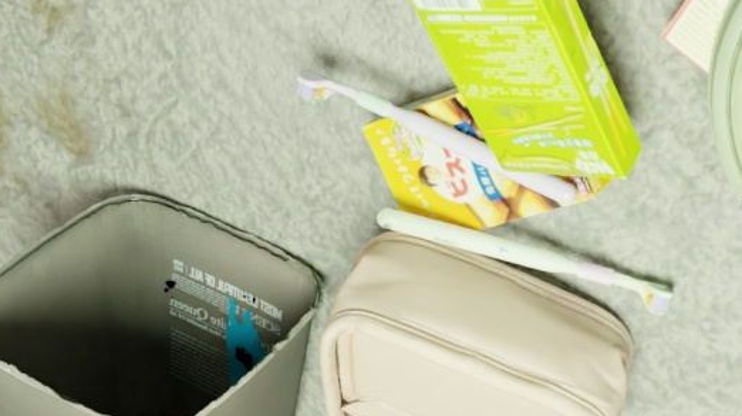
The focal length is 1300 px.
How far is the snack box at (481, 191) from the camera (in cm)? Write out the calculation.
Edges: (363, 127), (605, 185)
Actual size ≈ 15.4 cm
Size in pixels = √((605 − 363)² + (185 − 127)²) = 249 px
Depth = focal length × actual size ÷ size in pixels = 1300 × 15.4 ÷ 249 = 80.4 cm
